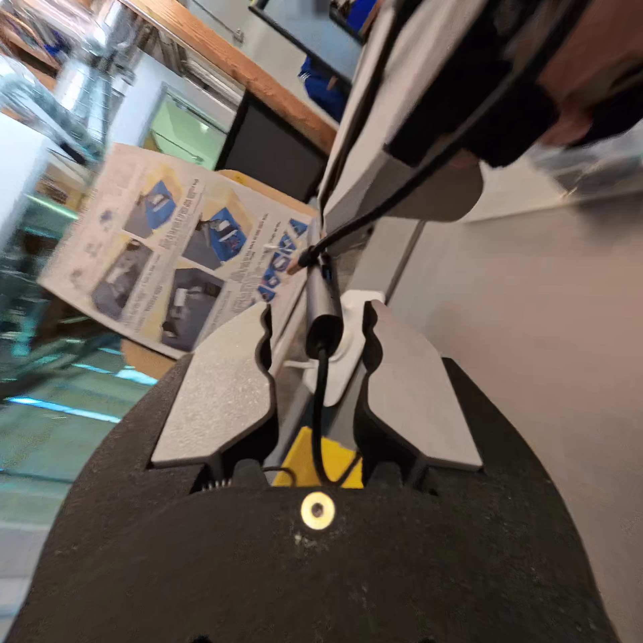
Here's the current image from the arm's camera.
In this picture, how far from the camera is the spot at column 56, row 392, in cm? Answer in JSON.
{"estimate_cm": 459.7}
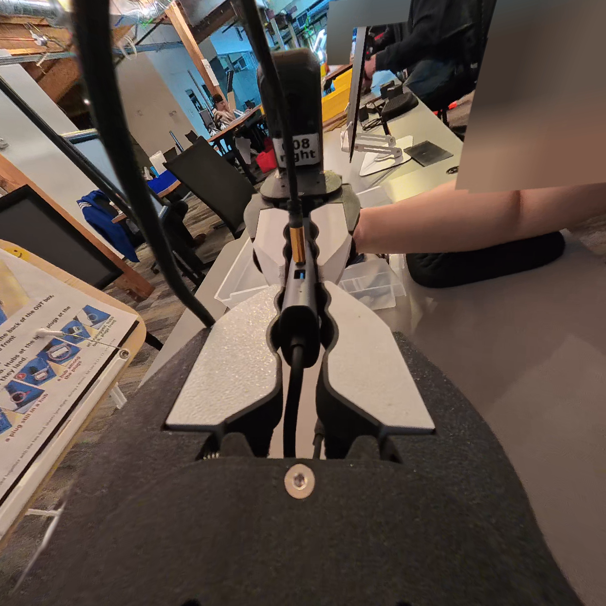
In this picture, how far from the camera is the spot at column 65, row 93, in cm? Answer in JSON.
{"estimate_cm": 492.8}
